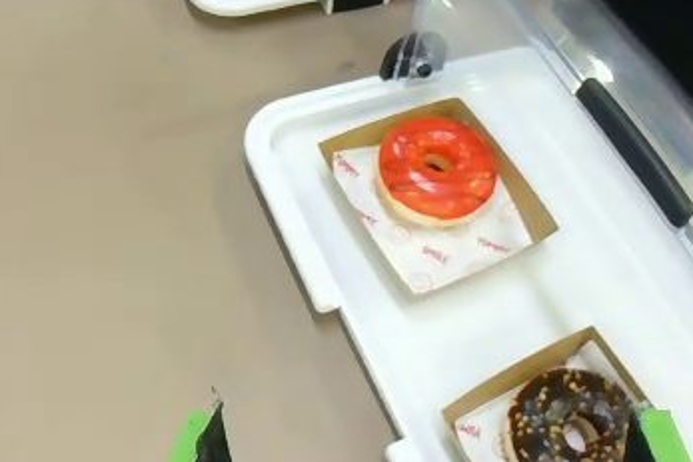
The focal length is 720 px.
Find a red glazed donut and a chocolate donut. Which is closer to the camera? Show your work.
Red glazed donut: pixel (436, 181), depth ≈ 52.2 cm
Chocolate donut: pixel (560, 401), depth ≈ 44.5 cm
Comparison: 44.5 < 52.2
Closer to the camera: chocolate donut
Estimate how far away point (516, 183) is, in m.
0.546
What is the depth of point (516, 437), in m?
0.428
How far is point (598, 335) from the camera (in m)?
0.471
